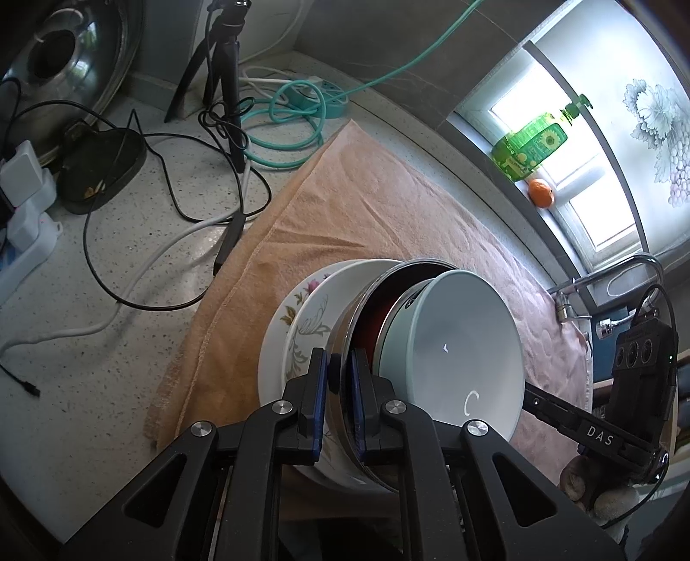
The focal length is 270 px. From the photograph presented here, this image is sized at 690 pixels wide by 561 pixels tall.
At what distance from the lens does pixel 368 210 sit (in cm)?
29.6

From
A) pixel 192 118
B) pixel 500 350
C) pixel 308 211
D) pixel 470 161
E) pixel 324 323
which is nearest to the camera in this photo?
pixel 500 350

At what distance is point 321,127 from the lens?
0.340 m

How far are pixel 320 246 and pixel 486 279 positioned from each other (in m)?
0.262

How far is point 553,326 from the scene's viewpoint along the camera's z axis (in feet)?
1.412

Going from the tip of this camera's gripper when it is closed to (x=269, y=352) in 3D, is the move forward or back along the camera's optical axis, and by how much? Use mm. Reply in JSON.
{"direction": "forward", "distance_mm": 44}

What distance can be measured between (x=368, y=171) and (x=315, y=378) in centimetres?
29.7

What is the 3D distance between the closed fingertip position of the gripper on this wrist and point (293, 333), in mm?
37

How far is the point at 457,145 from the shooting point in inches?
18.36

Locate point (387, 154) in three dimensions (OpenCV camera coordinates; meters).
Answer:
(0.071, -0.201, 0.363)

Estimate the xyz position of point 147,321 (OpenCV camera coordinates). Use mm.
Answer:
(-172, 31, 190)

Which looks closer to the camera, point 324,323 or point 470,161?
point 324,323

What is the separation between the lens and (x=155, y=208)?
0.225 meters

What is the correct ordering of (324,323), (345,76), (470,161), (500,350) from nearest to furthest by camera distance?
(500,350) < (324,323) < (345,76) < (470,161)

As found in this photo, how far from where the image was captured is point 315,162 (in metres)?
0.283

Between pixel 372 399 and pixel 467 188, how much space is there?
1.893 ft

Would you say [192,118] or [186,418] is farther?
[192,118]

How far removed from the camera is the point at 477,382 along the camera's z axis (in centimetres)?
14.6

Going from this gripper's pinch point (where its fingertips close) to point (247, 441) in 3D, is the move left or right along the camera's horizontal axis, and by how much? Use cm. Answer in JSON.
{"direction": "left", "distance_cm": 2.5}

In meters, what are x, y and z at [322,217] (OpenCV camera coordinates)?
(-0.017, -0.070, 0.262)

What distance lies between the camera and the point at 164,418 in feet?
0.473

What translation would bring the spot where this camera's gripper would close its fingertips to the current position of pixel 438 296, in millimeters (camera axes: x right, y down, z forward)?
(54, -29, 7)

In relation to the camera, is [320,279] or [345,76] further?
[345,76]

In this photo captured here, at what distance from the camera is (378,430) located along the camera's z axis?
71 millimetres

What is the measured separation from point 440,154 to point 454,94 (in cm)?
14.3

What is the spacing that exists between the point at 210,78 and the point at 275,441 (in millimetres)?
381

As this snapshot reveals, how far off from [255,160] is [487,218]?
486mm
